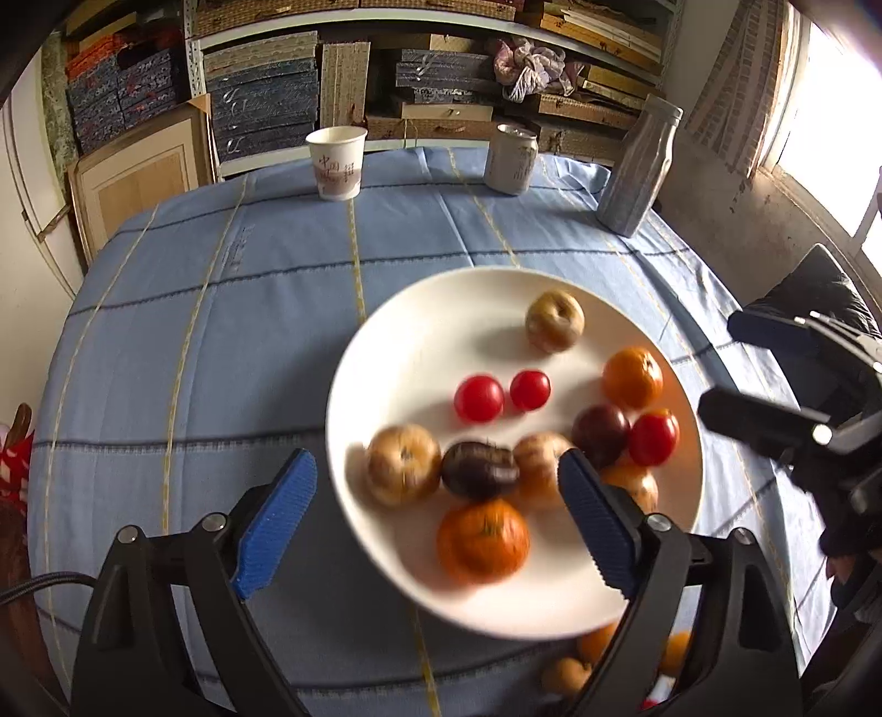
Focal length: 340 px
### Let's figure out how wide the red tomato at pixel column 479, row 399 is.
Approximately 1.2 inches

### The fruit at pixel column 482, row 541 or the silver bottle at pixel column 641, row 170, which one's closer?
The fruit

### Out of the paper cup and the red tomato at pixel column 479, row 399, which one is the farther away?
The paper cup

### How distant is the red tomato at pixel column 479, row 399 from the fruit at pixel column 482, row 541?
Approximately 3.2 inches

